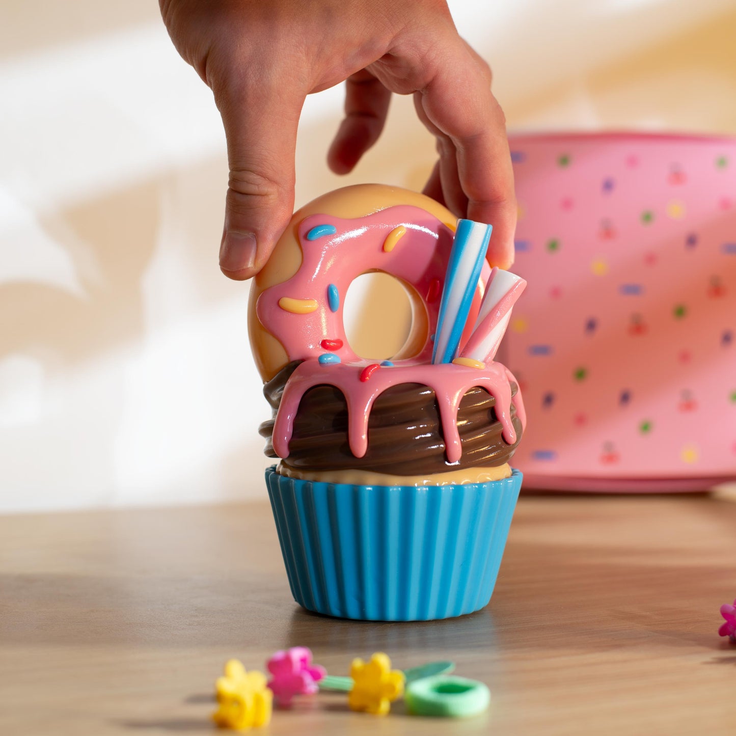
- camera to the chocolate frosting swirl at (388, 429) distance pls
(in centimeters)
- 48 cm.
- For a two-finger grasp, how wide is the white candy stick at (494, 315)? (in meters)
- It measures about 0.01 m.
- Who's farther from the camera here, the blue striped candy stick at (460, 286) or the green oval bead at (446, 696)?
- It would be the blue striped candy stick.
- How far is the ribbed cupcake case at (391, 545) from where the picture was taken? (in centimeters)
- The depth is 48 cm.
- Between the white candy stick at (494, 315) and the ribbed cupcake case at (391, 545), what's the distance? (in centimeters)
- Around 9 cm.
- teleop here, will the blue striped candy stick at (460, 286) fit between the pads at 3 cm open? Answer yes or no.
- Yes
